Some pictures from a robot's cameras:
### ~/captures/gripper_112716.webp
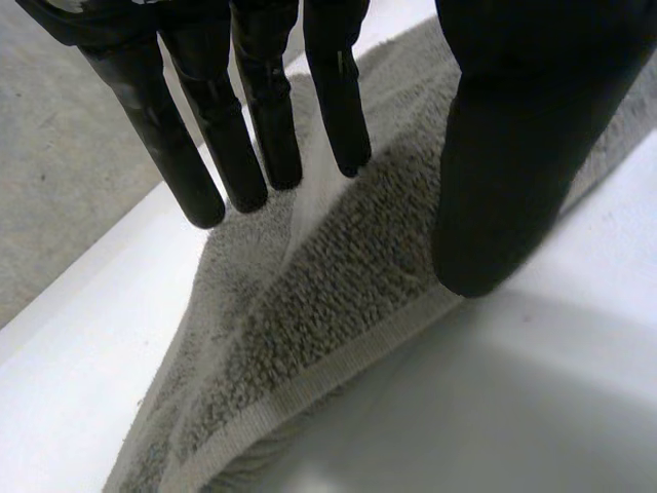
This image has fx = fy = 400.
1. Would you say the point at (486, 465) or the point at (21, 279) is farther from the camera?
The point at (21, 279).
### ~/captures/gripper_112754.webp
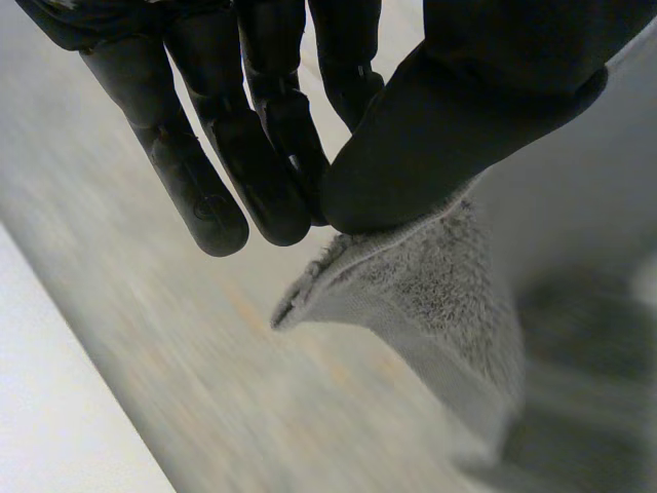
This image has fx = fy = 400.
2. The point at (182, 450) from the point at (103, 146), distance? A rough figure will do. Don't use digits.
Forty-seven centimetres.
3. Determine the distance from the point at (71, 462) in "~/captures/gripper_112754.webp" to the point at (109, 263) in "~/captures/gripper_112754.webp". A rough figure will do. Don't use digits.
Twenty-seven centimetres.
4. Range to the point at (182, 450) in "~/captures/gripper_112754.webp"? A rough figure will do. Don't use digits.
Fifty-four centimetres.
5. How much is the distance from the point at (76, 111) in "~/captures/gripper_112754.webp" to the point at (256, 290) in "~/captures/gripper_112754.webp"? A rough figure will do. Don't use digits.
Forty-two centimetres.
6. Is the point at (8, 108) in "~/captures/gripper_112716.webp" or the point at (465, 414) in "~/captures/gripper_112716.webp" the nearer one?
The point at (465, 414) in "~/captures/gripper_112716.webp".
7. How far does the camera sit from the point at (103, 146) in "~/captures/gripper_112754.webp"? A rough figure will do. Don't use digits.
Sixty-three centimetres.
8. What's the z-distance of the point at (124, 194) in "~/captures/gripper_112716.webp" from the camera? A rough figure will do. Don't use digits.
Fifty-six centimetres.
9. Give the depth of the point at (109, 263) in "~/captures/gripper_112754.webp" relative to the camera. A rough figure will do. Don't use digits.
Fifty-nine centimetres.
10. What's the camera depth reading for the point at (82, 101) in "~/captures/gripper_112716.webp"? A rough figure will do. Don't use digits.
Fifty-one centimetres.
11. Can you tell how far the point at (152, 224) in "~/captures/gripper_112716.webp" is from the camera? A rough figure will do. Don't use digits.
Forty-six centimetres.
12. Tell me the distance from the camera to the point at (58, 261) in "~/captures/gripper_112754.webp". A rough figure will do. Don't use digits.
Sixty centimetres.
